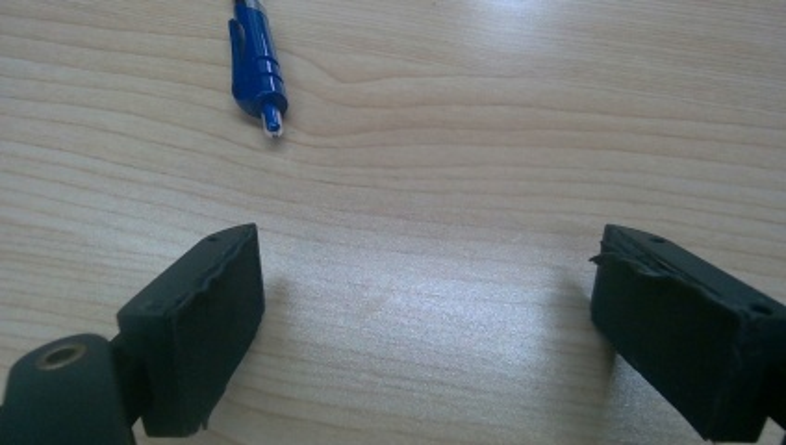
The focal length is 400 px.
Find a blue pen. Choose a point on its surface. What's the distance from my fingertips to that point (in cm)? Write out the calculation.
Where the fingertips would meet: at (423, 253), depth ≈ 11.2 cm
Blue pen: at (258, 82), depth ≈ 12.5 cm
Forward = object depth − fingertip depth = 12.5 − 11.2 = 1.3 cm
Right of the fingertips ≈ -5.0 cm
Down from the fingertips ≈ -5.2 cm
Distance = √(forward² + right² + down²) = √(1.3² + (-5.0)² + (-5.2)²) = 7.3 cm
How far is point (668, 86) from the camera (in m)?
0.138
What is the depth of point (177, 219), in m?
0.113
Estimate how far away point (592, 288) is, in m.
0.105
